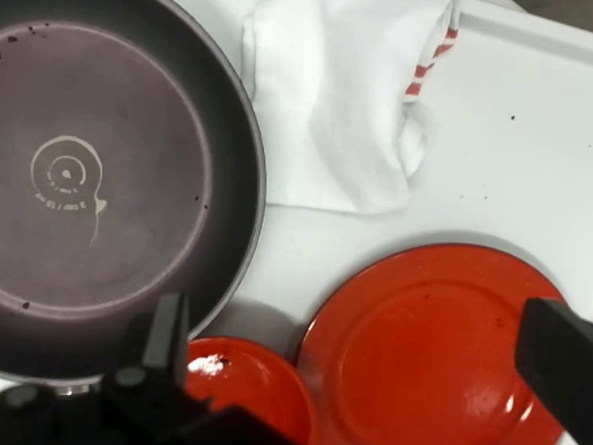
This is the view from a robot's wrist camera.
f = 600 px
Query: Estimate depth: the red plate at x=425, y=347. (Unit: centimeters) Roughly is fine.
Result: 55 centimeters.
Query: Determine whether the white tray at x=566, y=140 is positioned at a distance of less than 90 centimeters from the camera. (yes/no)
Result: Yes.
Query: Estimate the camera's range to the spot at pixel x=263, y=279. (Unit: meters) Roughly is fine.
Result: 0.52 meters.
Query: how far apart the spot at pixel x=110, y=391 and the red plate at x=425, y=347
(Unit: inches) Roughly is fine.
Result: 19 inches.
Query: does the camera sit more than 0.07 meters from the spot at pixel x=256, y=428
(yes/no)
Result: Yes.
